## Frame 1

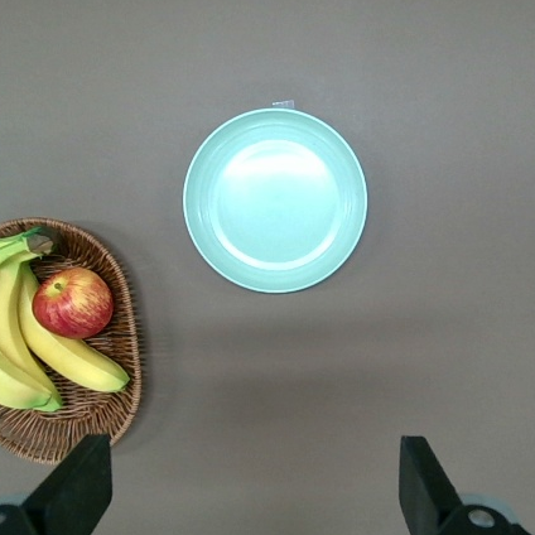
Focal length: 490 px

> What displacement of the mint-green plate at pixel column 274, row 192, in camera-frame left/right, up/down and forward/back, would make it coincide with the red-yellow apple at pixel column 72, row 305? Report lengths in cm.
left: 20.4 cm, down: 12.2 cm, back: 4.7 cm
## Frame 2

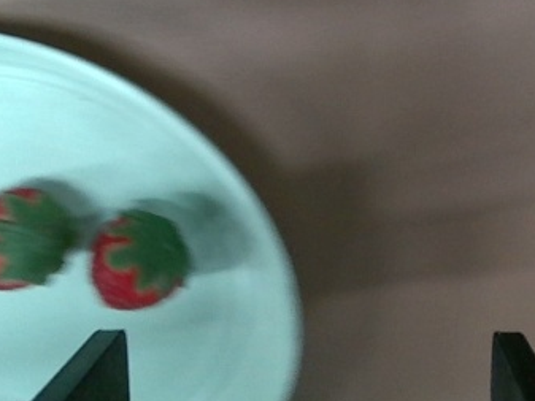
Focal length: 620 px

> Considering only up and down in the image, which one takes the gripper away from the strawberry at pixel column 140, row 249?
down
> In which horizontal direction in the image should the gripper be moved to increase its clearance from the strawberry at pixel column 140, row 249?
right
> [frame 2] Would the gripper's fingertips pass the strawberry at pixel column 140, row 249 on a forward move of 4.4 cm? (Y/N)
Y
